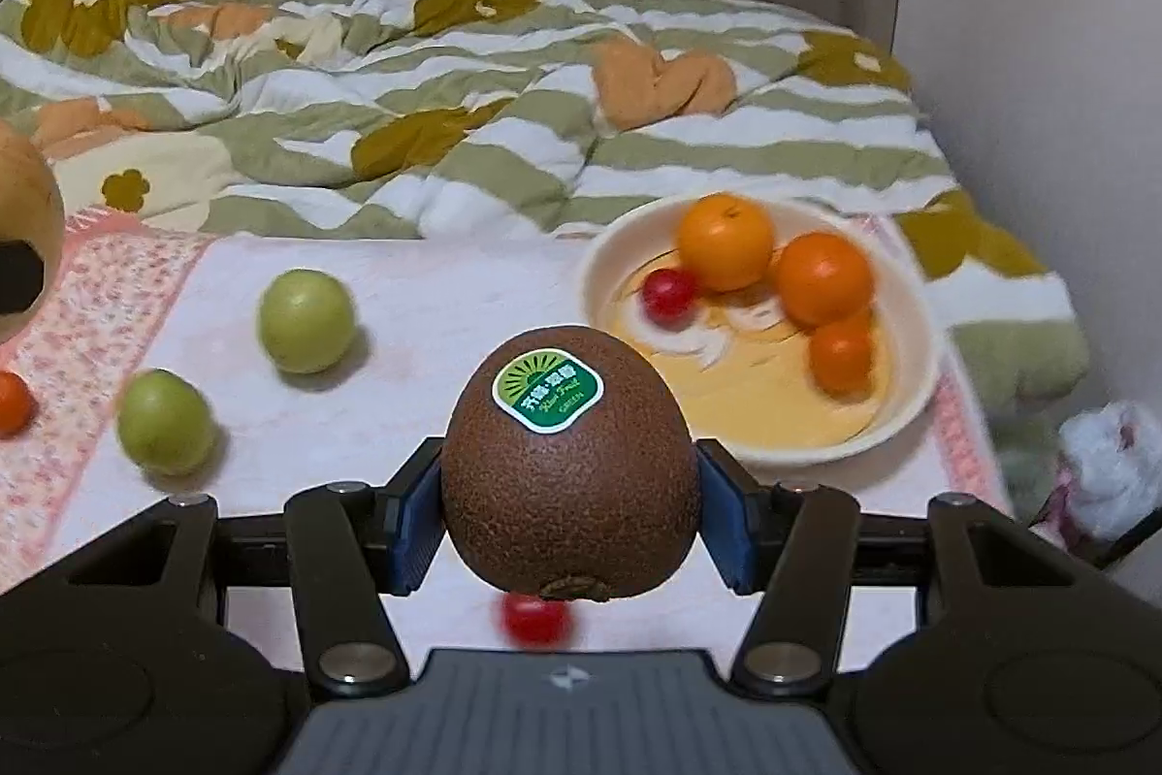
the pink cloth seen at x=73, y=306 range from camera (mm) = 406
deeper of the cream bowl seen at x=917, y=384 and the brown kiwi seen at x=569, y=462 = cream bowl
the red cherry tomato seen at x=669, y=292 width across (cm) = 3
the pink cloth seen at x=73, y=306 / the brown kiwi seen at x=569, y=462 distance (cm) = 44
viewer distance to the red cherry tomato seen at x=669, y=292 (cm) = 39
